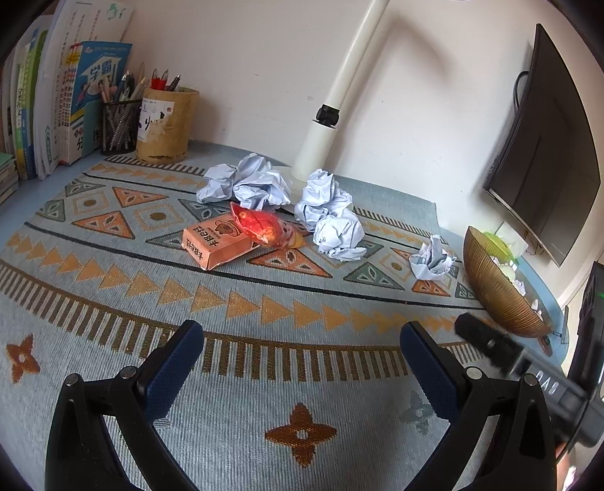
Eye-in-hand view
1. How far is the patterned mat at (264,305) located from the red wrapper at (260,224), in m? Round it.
About 0.06 meters
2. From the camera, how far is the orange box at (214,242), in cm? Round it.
About 19 centimeters
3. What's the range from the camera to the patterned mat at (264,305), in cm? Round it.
About 18 centimeters
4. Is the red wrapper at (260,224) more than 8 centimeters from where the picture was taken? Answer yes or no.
Yes
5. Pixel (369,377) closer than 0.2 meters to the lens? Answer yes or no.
Yes
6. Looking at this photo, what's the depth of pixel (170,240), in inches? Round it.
About 8 inches
